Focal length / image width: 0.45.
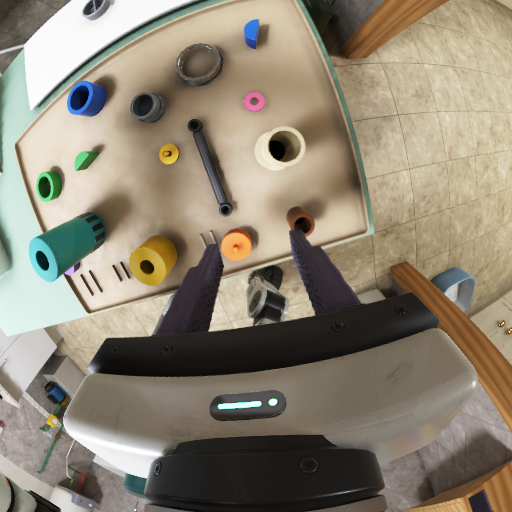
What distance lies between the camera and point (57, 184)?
251 mm

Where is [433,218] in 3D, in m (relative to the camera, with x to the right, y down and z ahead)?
(1.080, -0.228, 1.114)

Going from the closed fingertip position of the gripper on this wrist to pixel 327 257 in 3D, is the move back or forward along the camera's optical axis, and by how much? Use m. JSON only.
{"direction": "back", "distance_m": 0.069}

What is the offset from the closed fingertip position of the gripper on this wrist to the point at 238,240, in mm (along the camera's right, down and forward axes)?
(-21, -13, 76)

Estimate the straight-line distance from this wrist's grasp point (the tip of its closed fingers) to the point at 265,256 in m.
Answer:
0.106

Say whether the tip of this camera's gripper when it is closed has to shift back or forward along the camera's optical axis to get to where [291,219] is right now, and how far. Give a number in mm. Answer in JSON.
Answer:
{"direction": "forward", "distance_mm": 47}

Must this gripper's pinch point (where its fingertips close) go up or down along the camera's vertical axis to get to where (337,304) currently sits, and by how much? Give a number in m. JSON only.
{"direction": "down", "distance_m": 0.027}

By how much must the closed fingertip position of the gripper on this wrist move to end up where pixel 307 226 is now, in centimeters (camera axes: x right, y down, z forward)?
(6.1, -2.8, 6.0)

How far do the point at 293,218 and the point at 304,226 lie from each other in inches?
1.24

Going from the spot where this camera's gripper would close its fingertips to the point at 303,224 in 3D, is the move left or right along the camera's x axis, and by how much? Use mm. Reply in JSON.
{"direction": "right", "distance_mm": 59}

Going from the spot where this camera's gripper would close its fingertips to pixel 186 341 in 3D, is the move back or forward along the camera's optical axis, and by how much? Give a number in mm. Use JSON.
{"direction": "back", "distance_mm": 132}

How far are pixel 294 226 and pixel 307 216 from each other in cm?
3.2

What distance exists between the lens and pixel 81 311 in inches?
14.45

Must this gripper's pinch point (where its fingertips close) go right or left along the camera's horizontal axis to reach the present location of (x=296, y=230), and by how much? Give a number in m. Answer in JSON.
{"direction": "right", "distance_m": 0.035}

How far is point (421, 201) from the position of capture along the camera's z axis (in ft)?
3.532

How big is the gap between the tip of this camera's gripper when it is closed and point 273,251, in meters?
0.104

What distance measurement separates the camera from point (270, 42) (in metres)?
0.198

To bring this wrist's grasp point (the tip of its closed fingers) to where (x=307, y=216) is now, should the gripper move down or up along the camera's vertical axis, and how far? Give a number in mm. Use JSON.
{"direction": "up", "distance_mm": 37}

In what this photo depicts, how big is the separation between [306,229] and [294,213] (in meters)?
0.024

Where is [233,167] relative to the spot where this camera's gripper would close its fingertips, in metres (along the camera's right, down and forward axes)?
(-0.027, -0.100, 0.057)
